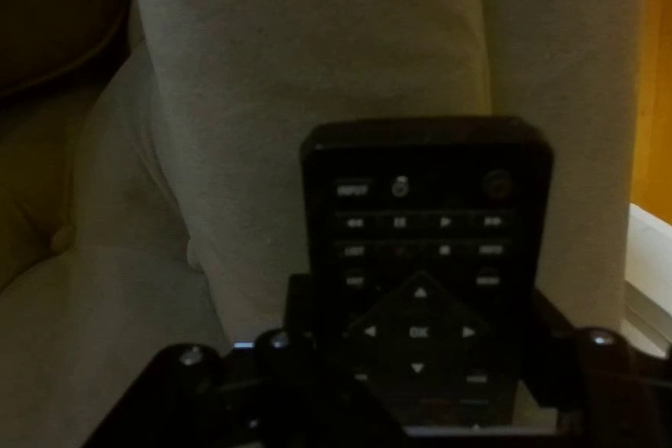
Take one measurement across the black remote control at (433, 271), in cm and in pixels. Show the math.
True span ≈ 5.4 cm
Endpoints: (311, 271), (535, 271)
Span in pixels = 535 − 311 = 224 px
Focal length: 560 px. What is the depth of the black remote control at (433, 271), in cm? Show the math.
Depth = focal length × true span ÷ span in pixels = 560 × 5.4 ÷ 224 = 13.5 cm
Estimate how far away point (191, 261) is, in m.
0.250
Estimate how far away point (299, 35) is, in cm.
13.7
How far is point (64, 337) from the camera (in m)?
0.257
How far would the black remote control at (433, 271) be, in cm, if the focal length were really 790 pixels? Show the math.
Depth = focal length × true span ÷ span in pixels = 790 × 5.4 ÷ 224 = 19.0 cm
